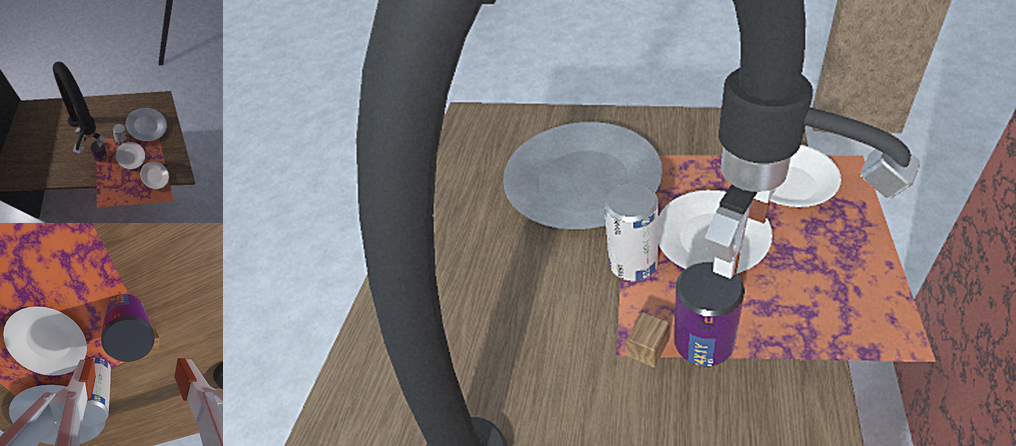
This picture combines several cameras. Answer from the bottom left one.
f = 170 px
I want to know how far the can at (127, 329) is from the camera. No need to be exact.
Around 9 inches.

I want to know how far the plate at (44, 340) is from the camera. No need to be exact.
Around 14 inches.

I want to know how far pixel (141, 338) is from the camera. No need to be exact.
Around 9 inches.

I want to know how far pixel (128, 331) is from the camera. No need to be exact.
Around 9 inches.

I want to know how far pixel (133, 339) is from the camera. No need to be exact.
Around 9 inches.

